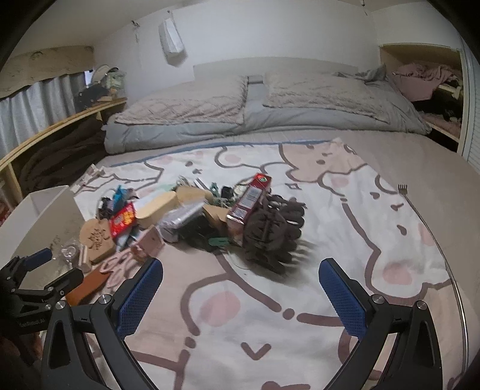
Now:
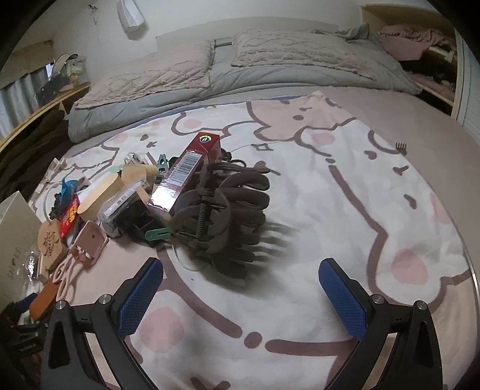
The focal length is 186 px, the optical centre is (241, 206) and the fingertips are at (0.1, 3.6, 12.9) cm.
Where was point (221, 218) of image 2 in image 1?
[279, 229]
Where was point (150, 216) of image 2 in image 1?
[212, 228]
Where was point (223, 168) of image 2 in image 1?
[276, 200]
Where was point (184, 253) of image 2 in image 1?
[237, 257]
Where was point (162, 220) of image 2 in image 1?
[227, 231]
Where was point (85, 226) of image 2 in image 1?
[149, 230]
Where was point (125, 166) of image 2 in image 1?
[178, 186]
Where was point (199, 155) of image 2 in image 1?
[260, 189]
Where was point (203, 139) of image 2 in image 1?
[261, 179]
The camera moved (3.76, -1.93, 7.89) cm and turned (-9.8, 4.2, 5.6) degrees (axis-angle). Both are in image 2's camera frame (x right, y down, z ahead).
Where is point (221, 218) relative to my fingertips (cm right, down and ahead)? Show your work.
In image 1: (279, 229)
Lens distortion: small
Without the rotation = (279, 229) rotated by (9.8, -4.2, -5.6) degrees = (265, 194)
Shift in x = 265 - 221 = 44 px
Pixels from centre = 265 - 241 = 24 px
Depth = (focal length × move right - pixels from centre × move ahead) / shift = (186 × 3.76 - 24 × 7.89) / 44 = (699.36 - 189.36) / 44 = 510 / 44 = 11.6 cm
Right of the camera = (x - centre x) × depth / focal length = (221 - 241) × 11.6 / 186 = -1.2 cm
Down from the camera = (y - centre y) × depth / focal length = (218 - 206) × 11.6 / 186 = 0.7 cm
Offset = (right, down, depth) - fingertips = (-1.2, 0.7, 11.6) - (0.1, 3.6, 12.9) = (-1.3, -2.9, -1.3) cm
Would closing now pinch that exact spot? no
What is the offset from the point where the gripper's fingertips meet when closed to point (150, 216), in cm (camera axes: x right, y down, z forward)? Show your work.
In image 1: (212, 228)
Lens distortion: too large to triangulate
Estimated depth ≈ 17.7 cm
Right of the camera ≈ -9.5 cm
Down from the camera ≈ 1.0 cm
Offset = (right, down, depth) - fingertips = (-9.5, 1.0, 17.7) - (0.1, 3.6, 12.9) = (-9.6, -2.6, 4.8) cm
Would closing now pinch that exact spot? no
